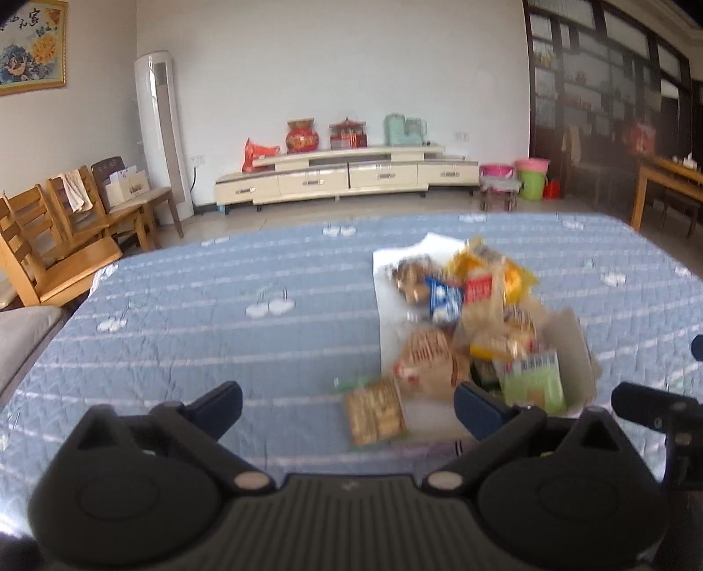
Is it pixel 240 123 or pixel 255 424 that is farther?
pixel 240 123

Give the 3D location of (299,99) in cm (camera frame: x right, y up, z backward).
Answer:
(-42.0, 172.5, -230.9)

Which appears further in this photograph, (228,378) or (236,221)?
(236,221)

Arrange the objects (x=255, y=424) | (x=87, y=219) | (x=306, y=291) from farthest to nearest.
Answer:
(x=87, y=219), (x=306, y=291), (x=255, y=424)

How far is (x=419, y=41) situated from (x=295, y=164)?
61.83 inches

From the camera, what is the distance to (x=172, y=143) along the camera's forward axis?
222.0 centimetres

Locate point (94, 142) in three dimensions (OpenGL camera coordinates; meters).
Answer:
(-1.829, 1.178, -1.583)

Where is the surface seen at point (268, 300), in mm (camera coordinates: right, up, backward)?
(-108, 10, -426)

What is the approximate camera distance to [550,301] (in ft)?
1.241

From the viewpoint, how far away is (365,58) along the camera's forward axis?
84.80 inches

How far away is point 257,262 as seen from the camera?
1.750 ft

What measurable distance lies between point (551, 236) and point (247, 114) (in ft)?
8.625

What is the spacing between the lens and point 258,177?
2.440 m

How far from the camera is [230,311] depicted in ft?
1.345

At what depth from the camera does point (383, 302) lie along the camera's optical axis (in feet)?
1.309

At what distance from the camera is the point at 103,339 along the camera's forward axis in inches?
14.58

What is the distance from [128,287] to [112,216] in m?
1.534

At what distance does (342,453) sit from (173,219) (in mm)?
2416

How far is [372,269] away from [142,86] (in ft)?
9.115

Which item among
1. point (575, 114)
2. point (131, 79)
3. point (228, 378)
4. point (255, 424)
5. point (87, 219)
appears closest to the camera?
point (255, 424)

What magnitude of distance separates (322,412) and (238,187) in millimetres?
2611

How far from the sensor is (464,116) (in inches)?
96.26

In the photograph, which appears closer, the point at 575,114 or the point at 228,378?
the point at 228,378
